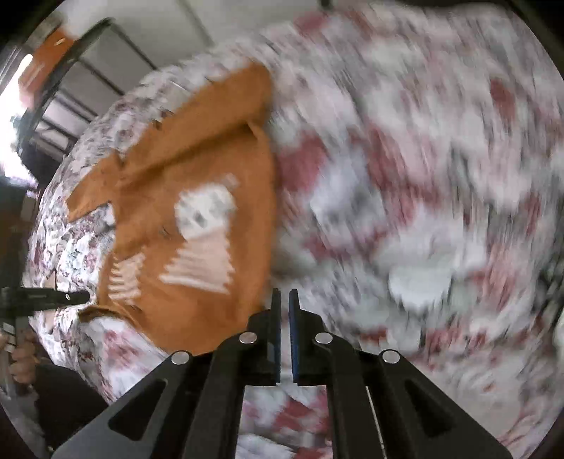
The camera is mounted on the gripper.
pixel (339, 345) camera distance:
7.4 cm
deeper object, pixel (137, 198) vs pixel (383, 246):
pixel (137, 198)
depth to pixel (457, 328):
12.5 cm
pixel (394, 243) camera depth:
16.7 cm
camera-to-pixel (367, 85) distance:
20.9 cm
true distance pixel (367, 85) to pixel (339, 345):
28.4 cm
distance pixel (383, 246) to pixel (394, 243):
1.1 cm
